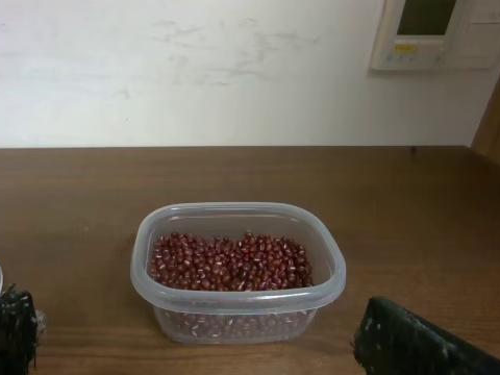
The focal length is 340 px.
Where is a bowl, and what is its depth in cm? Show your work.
Position in the image: (203, 317)
Endpoints: (131, 273), (345, 273)
Size in pixels = 345 - 131 = 214 px
Actual size: about 15.3 cm
Depth = focal length * actual size / size in pixels = 340 * 15.3 / 214 = 24.3 cm
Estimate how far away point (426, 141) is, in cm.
65.0
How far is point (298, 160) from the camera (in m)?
0.58
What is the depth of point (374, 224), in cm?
42.3
